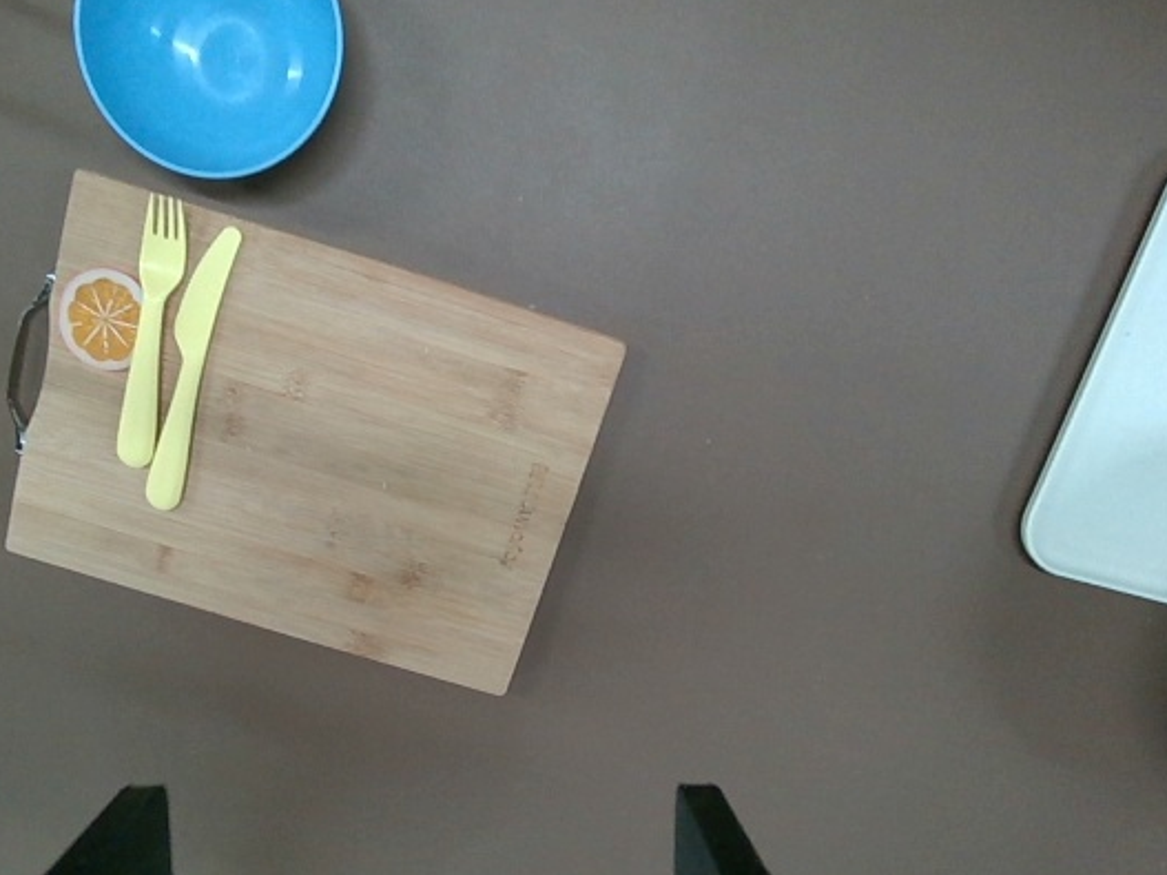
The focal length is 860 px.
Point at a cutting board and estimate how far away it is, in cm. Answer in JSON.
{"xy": [399, 424], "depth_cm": 51.2}
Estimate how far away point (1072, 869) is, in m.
0.598
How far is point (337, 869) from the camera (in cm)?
60.3
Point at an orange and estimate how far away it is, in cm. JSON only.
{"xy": [100, 304], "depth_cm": 49.6}
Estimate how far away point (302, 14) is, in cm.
45.6
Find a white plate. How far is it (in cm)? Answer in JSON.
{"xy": [1103, 512], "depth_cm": 53.4}
